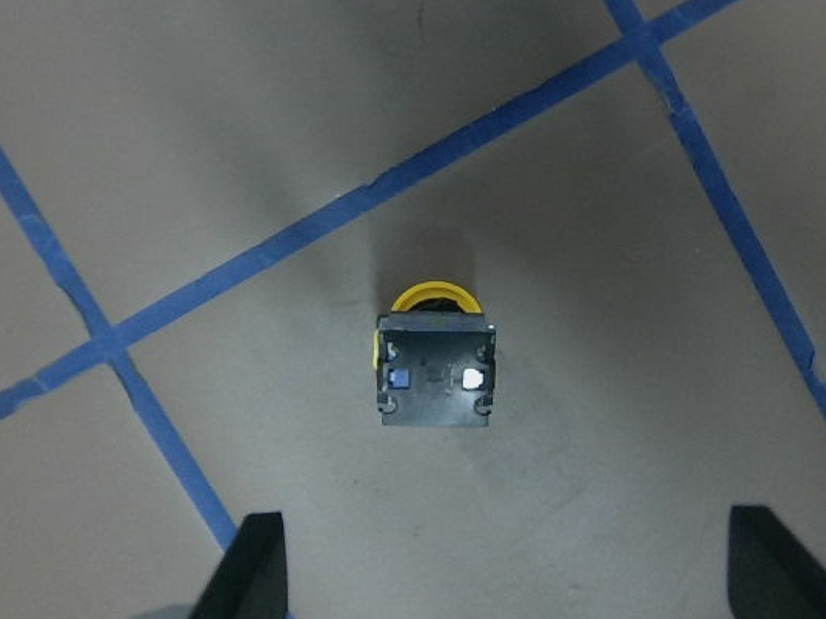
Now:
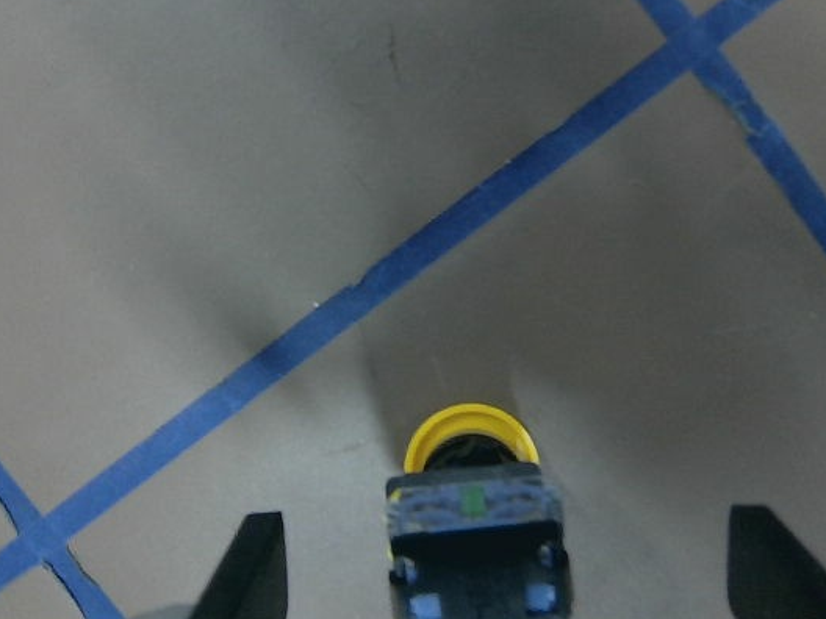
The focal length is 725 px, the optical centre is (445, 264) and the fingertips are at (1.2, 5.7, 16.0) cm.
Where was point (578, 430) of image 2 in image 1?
[516, 311]
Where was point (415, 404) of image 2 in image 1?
[400, 278]
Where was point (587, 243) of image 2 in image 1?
[542, 176]
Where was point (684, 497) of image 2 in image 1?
[585, 370]
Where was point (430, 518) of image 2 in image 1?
[410, 326]
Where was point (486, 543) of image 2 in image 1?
[443, 342]
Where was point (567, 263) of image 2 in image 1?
[525, 188]
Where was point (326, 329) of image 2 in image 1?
[343, 214]
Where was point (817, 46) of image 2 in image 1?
[730, 55]
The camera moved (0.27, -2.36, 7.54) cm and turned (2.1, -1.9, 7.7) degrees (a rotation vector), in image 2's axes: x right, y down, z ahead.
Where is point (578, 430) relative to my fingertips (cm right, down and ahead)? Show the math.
Match in image 1: (516, 311)
Lens distortion: small
Corrected for the turn = (516, 311) rotated by (-2.1, 1.9, -7.7) degrees = (548, 326)
Parallax in y = 326 - 430 = -104 px
Pixels from centre = 326 - 264 = 62 px
Depth = (focal length * move down - pixels from centre * move ahead) / parallax = (725 * (-2.36) - 62 * 7.54) / (-104) = (-1711 - 467.48) / (-104) = -2178.48 / (-104) = 20.9 cm
Right of the camera = (x - centre x) * depth / focal length = (578 - 445) * 20.9 / 725 = 3.8 cm
Down from the camera = (y - centre y) * depth / focal length = (430 - 264) * 20.9 / 725 = 4.8 cm
Offset = (right, down, depth) - fingertips = (3.8, 4.8, 20.9) - (1.2, 5.7, 16.0) = (2.6, -0.9, 4.9) cm
Would closing now pinch that exact spot? no
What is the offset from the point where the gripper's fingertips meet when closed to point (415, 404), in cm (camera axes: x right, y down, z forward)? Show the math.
Match in image 1: (400, 278)
Lens distortion: small
Corrected for the turn = (400, 278) rotated by (-2.1, 1.9, -7.7) degrees = (428, 309)
Parallax in y = 309 - 404 = -95 px
Pixels from centre = 309 - 264 = 45 px
Depth = (focal length * move down - pixels from centre * move ahead) / parallax = (725 * (-2.36) - 45 * 7.54) / (-95) = (-1711 - 339.3) / (-95) = -2050.3 / (-95) = 21.6 cm
Right of the camera = (x - centre x) * depth / focal length = (415 - 445) * 21.6 / 725 = -0.9 cm
Down from the camera = (y - centre y) * depth / focal length = (404 - 264) * 21.6 / 725 = 4.2 cm
Offset = (right, down, depth) - fingertips = (-0.9, 4.2, 21.6) - (1.2, 5.7, 16.0) = (-2.1, -1.5, 5.6) cm
Would closing now pinch that exact spot? no
